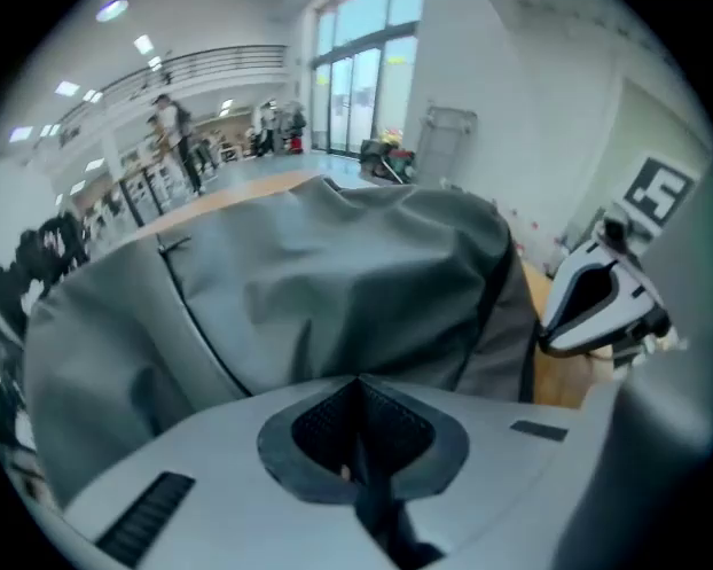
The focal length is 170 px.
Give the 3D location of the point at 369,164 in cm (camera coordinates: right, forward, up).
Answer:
(20.0, 228.7, 180.5)

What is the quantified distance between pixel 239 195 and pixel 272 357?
1.620ft

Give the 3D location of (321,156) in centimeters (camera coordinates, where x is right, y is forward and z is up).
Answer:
(-76.2, 326.9, 283.7)

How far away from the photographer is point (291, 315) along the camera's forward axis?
0.114 meters

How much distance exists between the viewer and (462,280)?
4.68 inches

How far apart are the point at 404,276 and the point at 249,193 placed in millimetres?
499

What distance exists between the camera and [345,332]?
4.20 inches

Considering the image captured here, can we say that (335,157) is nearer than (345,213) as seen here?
No

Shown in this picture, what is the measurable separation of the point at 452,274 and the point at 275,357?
0.136 metres

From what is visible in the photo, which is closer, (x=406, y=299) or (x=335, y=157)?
(x=406, y=299)

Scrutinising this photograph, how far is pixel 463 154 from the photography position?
4.835 ft

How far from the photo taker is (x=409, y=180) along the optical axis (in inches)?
79.69

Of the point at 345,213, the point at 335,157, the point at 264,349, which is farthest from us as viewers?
the point at 335,157

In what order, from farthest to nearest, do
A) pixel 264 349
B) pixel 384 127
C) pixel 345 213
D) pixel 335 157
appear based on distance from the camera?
pixel 335 157
pixel 384 127
pixel 345 213
pixel 264 349

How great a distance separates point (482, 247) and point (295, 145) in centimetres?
520.4

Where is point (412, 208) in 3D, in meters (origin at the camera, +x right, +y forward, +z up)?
(0.051, 0.148, 0.071)

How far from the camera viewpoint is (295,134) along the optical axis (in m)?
3.408

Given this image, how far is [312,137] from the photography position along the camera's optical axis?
3498 mm

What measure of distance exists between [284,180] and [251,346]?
0.538 meters

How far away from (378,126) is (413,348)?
3542 mm

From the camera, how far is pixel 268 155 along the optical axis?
3.652m

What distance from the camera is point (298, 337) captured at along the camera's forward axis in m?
0.109

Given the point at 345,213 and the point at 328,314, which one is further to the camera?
the point at 345,213
